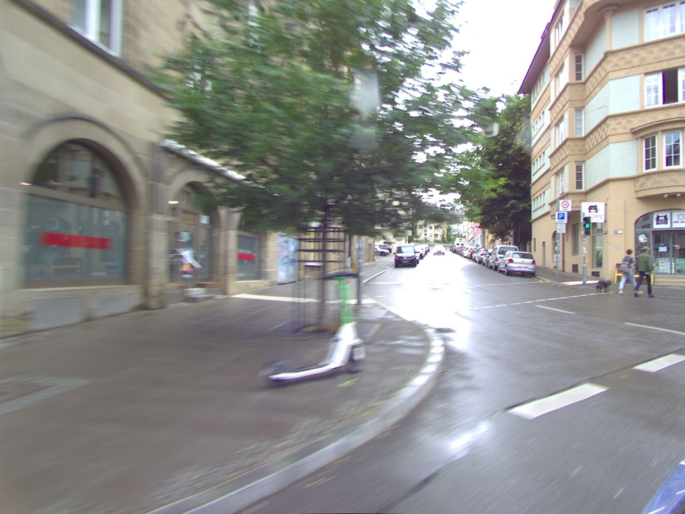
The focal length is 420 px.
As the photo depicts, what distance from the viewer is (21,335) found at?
660cm

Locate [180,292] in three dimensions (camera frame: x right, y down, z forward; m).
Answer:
(-4.02, 0.86, 10.70)

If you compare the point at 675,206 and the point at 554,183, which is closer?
the point at 675,206

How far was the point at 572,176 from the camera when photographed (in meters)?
24.8

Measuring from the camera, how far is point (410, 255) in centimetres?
3339

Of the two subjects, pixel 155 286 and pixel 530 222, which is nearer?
pixel 155 286

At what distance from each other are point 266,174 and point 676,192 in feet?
68.9

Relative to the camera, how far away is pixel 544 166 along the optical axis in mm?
34459

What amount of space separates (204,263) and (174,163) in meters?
3.40

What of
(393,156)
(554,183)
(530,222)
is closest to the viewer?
(393,156)

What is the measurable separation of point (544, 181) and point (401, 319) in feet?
99.4

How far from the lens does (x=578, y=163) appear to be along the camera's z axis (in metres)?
24.8

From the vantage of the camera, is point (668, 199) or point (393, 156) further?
point (668, 199)

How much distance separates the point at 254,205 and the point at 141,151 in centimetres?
372

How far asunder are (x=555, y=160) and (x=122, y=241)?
2735cm

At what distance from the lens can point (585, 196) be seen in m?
24.5

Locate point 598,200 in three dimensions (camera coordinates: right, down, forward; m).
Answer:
(14.12, -3.02, 23.07)

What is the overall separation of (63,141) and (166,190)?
253cm

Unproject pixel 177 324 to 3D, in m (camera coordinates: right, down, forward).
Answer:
(-3.04, 1.21, 7.95)

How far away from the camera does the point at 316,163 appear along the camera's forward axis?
5.44m

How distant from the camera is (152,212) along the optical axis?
9516 mm

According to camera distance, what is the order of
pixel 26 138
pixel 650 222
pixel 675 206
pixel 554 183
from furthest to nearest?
pixel 554 183 → pixel 650 222 → pixel 675 206 → pixel 26 138

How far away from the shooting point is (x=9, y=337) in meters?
6.41
